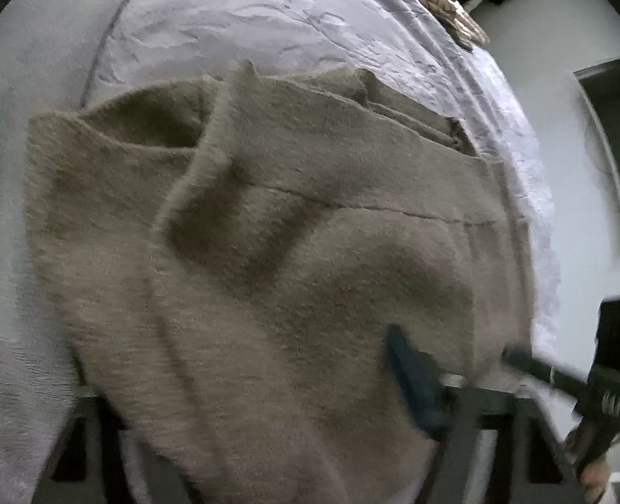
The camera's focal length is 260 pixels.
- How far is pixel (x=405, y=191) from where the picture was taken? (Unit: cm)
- 16.3 cm
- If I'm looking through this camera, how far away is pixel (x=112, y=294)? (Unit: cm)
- 8.3 cm
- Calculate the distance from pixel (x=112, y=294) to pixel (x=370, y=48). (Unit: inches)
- 10.6 in
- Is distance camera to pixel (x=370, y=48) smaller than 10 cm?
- Nope
